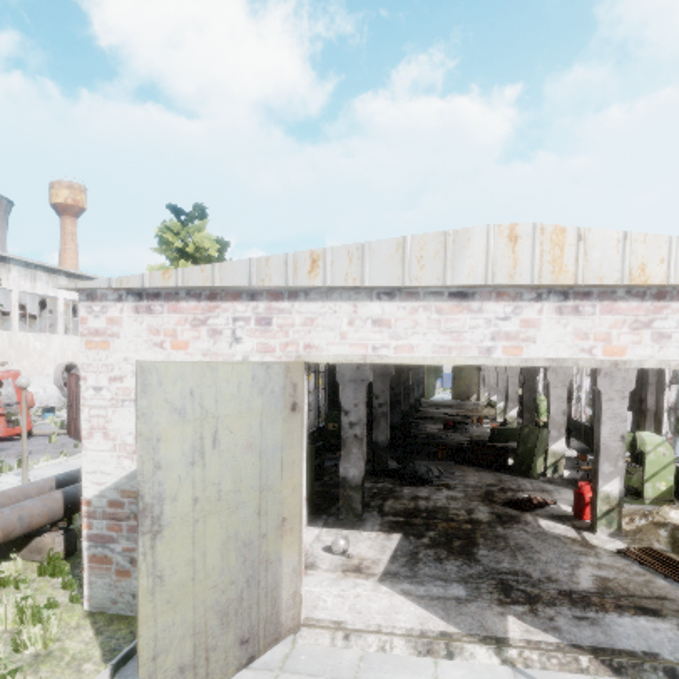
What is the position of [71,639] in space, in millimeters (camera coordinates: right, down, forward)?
(-3794, 4256, 7253)

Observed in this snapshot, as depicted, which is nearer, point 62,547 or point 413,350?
point 413,350

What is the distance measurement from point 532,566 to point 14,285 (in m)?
35.4

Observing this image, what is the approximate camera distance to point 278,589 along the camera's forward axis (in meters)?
6.98

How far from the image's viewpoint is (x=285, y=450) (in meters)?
7.16

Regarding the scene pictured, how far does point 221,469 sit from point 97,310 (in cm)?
368

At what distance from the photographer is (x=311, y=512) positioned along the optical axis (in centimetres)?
1332

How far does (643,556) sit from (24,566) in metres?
12.1

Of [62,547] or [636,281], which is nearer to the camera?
[636,281]

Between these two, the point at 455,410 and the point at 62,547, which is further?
the point at 455,410

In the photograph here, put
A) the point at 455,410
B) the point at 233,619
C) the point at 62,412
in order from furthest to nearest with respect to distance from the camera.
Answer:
1. the point at 455,410
2. the point at 62,412
3. the point at 233,619

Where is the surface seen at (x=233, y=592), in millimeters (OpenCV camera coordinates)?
(-1288, 3082, 6228)

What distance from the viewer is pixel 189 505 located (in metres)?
5.69

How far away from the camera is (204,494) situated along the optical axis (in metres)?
5.88

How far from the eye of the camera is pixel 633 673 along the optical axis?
21.0 feet

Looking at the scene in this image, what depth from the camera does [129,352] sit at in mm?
8149

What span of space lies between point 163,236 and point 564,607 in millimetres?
19189

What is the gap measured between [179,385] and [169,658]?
9.46ft

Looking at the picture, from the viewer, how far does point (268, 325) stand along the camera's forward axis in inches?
305

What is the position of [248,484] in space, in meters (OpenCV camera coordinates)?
(-1.13, 1.81, 6.51)

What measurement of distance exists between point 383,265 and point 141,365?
3423 mm

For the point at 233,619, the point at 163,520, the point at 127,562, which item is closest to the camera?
the point at 163,520

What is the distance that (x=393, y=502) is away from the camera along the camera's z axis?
14361mm
